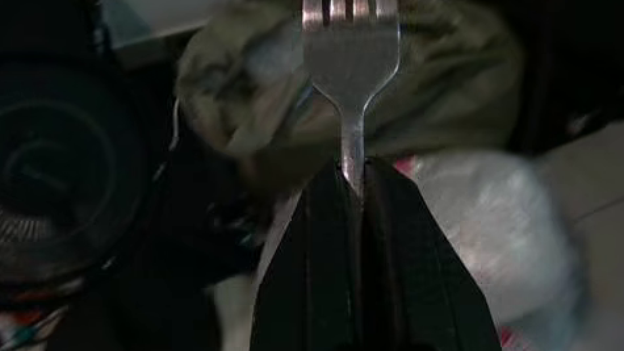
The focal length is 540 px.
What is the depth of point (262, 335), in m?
0.07
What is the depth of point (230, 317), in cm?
100.6
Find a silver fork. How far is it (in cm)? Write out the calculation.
Location: (351, 37)
Endpoints: (304, 39), (398, 39)
Apparent span = 398 - 304 = 94 px
Physical span ≈ 2.2 cm
Distance = focal length * physical span / apparent span = 540 * 2.2 / 94 = 12.6 cm
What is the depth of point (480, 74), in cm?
91.7
